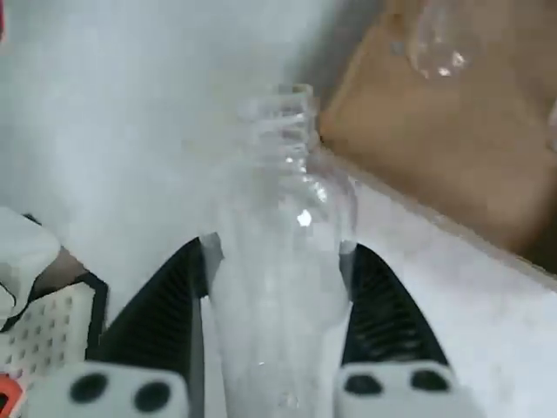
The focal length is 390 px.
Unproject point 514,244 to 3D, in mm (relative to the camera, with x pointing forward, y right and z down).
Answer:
(224, 129, 20)

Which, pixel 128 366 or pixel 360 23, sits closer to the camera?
pixel 128 366

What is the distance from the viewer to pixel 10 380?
0.762 ft

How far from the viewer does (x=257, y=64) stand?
0.798 ft

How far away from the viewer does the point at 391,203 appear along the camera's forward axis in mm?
232

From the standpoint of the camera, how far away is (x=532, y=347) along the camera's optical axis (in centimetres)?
21.5

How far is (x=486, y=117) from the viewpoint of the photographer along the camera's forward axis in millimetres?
231

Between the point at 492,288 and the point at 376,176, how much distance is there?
0.295 feet

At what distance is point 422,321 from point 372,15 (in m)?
0.206

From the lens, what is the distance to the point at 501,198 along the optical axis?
0.228m

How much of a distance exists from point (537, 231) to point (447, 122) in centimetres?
8.0

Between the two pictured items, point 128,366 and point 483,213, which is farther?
point 483,213

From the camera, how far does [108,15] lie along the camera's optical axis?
10.03 inches

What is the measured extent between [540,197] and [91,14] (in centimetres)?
29.9

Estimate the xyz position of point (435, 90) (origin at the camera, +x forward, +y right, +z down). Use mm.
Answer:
(234, 88, -71)

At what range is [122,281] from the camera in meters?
0.241
